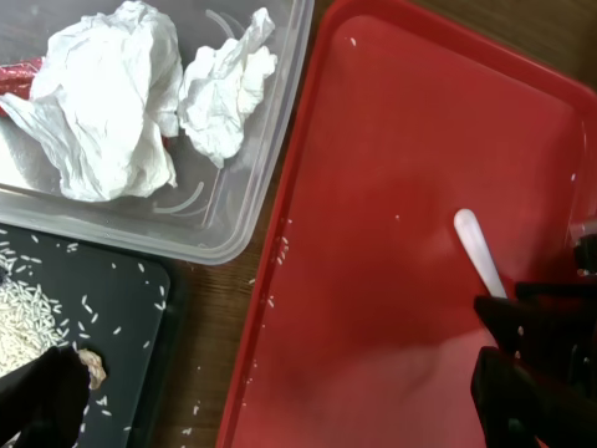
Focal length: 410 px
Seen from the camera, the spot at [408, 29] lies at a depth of 13 inches.
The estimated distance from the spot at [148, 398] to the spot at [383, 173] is 9 inches.
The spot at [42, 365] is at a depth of 3 inches.
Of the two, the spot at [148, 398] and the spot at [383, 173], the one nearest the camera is the spot at [148, 398].
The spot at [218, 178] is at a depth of 11 inches.
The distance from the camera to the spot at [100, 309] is 10 inches.
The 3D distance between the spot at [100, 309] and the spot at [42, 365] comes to 8 inches.
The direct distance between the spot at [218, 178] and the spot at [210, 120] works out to 2 inches.
